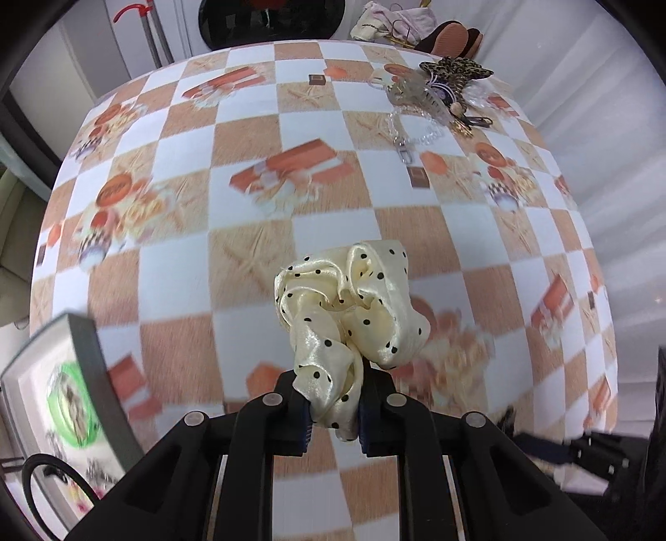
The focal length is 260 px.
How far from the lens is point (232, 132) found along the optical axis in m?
0.205

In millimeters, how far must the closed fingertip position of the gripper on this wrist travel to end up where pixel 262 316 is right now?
66

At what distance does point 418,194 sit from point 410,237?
0.047 meters

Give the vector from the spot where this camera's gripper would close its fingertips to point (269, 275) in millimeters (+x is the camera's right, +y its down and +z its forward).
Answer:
(-47, -41, 48)

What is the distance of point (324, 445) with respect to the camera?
0.505ft

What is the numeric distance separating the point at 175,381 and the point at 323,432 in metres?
0.112

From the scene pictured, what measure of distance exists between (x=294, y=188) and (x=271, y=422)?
177 millimetres

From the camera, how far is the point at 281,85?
0.230 metres

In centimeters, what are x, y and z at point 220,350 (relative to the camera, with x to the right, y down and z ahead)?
(-8.0, 4.6, 16.1)

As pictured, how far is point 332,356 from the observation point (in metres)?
0.078

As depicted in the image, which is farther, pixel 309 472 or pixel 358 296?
pixel 309 472

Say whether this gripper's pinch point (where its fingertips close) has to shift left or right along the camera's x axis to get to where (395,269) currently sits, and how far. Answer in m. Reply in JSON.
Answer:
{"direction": "right", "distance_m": 0.022}

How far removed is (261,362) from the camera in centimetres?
16.3

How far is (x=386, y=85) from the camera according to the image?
25.3cm

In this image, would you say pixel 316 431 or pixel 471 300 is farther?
pixel 471 300

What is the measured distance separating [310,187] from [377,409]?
0.177 m

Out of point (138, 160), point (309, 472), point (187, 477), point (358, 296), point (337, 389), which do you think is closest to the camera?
point (187, 477)

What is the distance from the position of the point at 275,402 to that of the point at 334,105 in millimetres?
281

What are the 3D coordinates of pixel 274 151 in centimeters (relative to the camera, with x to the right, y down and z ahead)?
(-5.6, -12.0, 20.5)

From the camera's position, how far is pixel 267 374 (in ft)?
0.531

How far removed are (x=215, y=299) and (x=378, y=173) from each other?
17.2cm

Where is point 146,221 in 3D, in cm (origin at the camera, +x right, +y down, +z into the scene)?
(-16.5, -5.5, 17.4)

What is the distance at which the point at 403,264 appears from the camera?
9.6 cm

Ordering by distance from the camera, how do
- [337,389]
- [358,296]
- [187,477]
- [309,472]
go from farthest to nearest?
[309,472] → [358,296] → [337,389] → [187,477]

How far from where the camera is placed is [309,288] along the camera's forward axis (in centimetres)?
10.7

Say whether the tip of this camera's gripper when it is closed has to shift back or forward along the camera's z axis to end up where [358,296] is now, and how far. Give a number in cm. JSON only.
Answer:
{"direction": "back", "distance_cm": 3.4}

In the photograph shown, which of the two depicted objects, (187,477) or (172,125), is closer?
(187,477)
